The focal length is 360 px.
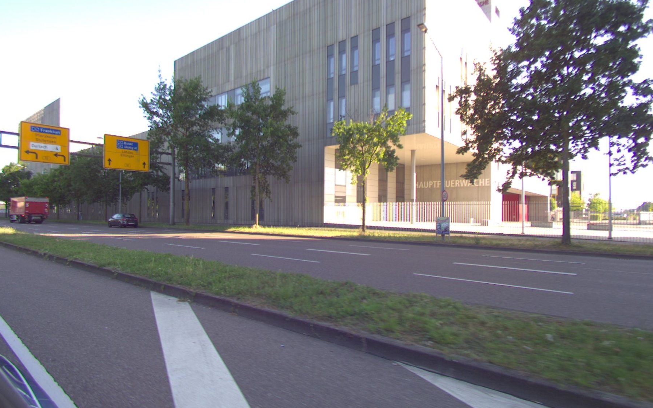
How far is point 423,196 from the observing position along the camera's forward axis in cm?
4602

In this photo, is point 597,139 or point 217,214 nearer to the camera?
point 597,139

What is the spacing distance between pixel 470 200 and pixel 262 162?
2581cm

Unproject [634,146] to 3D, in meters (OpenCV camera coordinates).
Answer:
(12.79, -2.31, 15.57)

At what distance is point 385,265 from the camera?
415 inches

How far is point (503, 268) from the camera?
1026 centimetres

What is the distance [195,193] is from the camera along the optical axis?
45.7 meters

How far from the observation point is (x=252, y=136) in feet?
89.1

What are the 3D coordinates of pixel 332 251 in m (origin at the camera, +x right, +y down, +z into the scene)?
(0.23, 1.88, 15.05)

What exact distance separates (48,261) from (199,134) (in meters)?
28.9

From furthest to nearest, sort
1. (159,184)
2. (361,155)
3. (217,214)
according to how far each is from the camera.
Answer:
(217,214) → (159,184) → (361,155)

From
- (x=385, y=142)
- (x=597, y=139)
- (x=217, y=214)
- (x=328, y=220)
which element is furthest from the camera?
(x=217, y=214)

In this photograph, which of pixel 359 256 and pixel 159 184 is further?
pixel 159 184

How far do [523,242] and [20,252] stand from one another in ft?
72.5

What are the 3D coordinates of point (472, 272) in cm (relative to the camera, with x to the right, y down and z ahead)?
(374, 170, 947)

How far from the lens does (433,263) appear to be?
11325 mm

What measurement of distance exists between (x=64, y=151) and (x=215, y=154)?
39.4 ft

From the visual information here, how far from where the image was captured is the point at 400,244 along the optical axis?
18.9 meters

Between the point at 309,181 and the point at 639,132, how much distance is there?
77.7 ft

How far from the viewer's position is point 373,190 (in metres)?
39.4

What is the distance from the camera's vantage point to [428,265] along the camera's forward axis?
10553 mm

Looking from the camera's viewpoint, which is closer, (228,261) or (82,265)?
(82,265)

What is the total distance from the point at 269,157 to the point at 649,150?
71.1 feet
